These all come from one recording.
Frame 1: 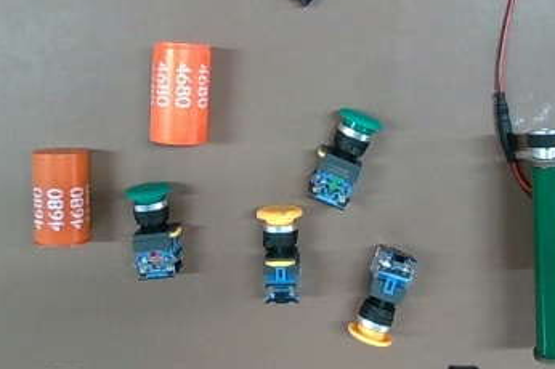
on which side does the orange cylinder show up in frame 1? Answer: Left.
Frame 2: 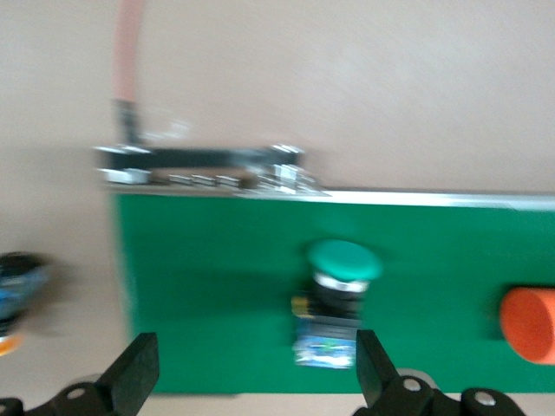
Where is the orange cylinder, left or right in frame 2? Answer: Right.
